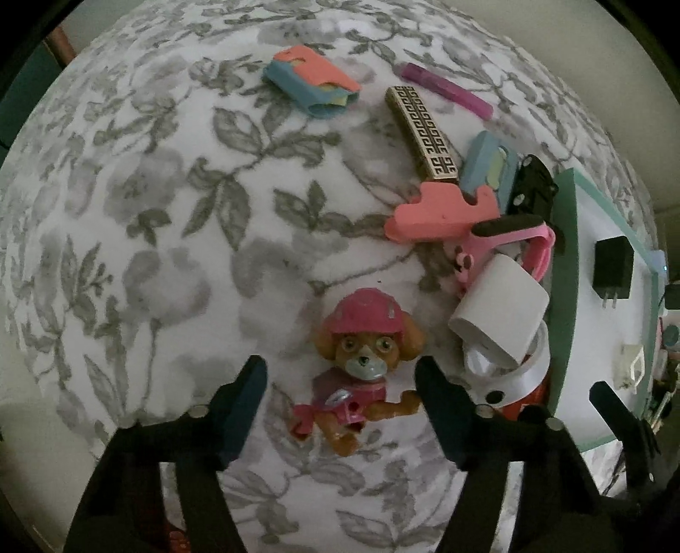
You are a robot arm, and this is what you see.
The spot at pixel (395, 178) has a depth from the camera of 14.3cm.
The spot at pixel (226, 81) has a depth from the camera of 13.8cm.
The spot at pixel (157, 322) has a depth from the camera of 12.4cm.
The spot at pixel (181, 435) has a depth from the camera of 6.0cm.
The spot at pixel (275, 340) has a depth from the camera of 13.0cm.
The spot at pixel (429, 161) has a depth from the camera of 13.1cm.
